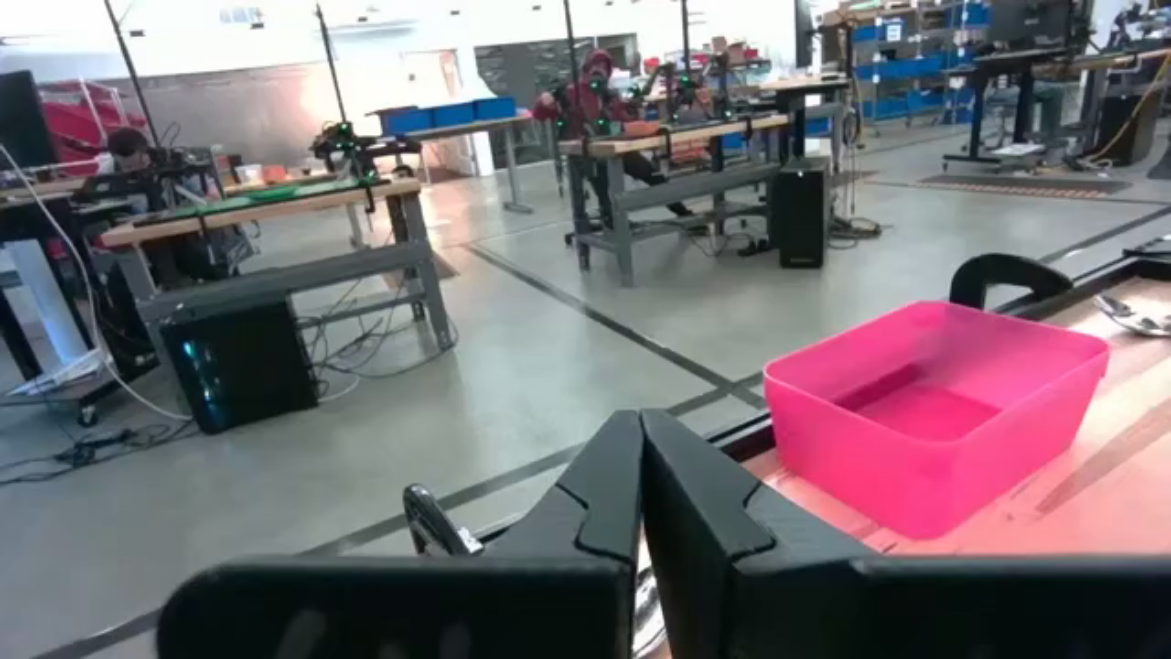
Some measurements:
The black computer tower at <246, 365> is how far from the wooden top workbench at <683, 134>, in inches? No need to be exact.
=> 97 inches.
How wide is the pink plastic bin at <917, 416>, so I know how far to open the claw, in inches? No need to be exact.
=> 8 inches.
